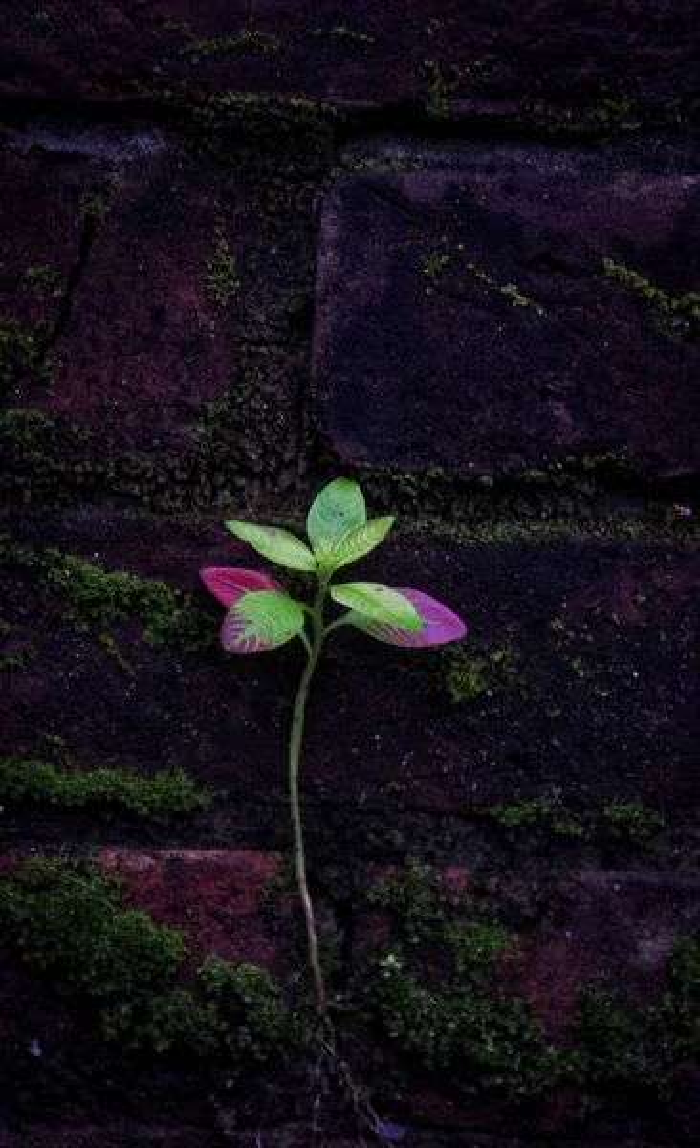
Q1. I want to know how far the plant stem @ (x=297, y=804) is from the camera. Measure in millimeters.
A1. approximately 382mm

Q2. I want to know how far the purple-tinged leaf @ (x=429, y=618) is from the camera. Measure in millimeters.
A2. approximately 380mm

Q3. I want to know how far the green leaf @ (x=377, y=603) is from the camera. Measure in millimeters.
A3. approximately 368mm

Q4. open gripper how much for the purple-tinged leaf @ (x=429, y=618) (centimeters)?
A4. approximately 1.2cm

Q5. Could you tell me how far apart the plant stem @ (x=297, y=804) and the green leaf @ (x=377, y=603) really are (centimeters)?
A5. approximately 4.8cm

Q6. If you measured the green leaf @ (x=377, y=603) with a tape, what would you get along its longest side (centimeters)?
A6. approximately 2.0cm

